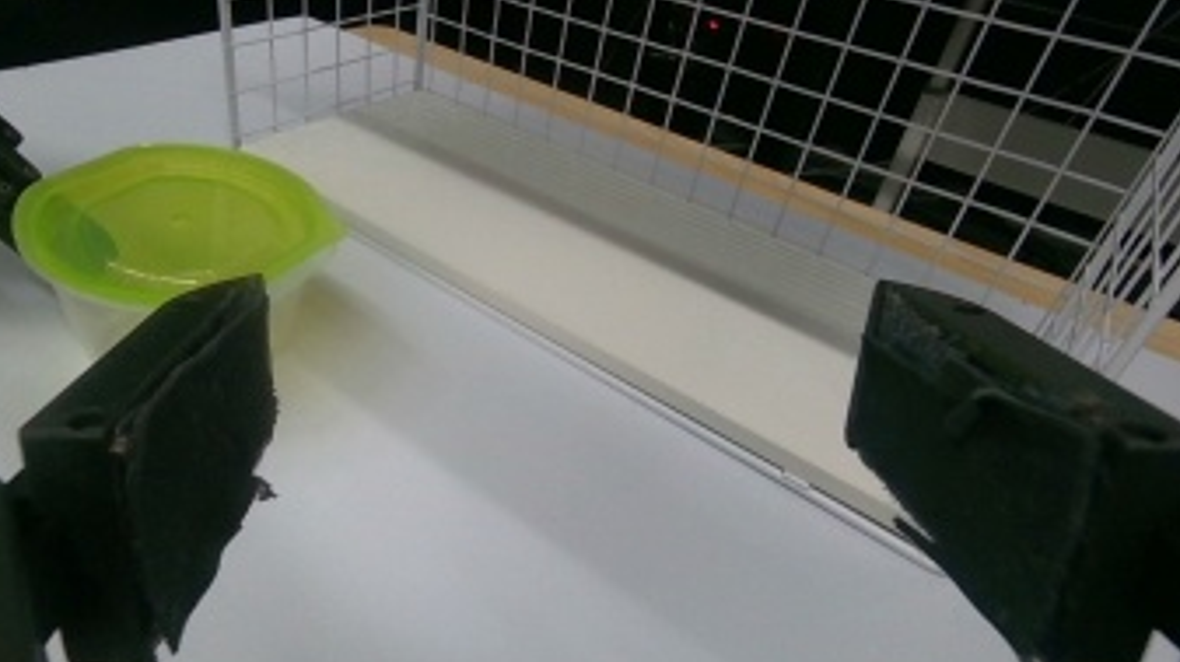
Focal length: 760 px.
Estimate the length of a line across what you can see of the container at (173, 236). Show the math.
Real size ~ 10.5 cm
Edges: (28, 268), (326, 205)
Size in pixels = sqrt((326 - 28)**2 + (268 - 205)**2) = 305 px
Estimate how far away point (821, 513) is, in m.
0.275
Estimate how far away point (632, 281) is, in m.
0.361
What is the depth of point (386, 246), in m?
0.382
